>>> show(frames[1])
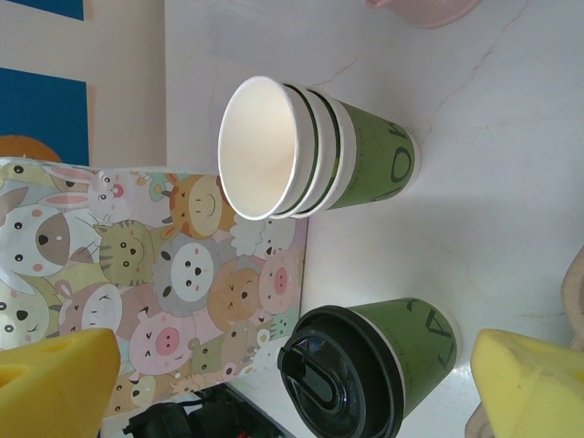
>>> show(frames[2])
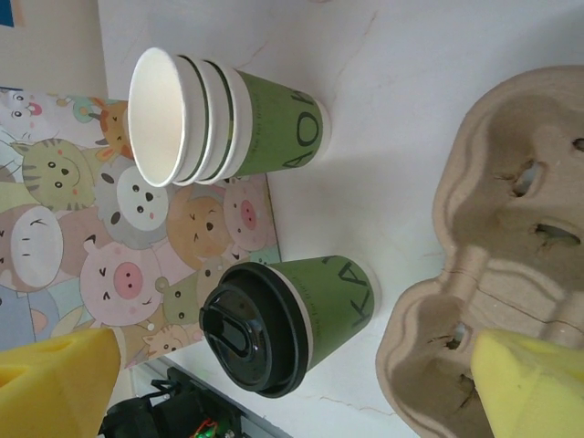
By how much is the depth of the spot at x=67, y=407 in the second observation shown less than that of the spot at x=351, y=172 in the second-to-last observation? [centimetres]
14.9
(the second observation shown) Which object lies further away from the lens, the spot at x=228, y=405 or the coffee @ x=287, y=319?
spot at x=228, y=405
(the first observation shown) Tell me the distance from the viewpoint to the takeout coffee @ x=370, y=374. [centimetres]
19.5
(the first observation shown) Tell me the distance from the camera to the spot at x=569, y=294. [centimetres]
17.3
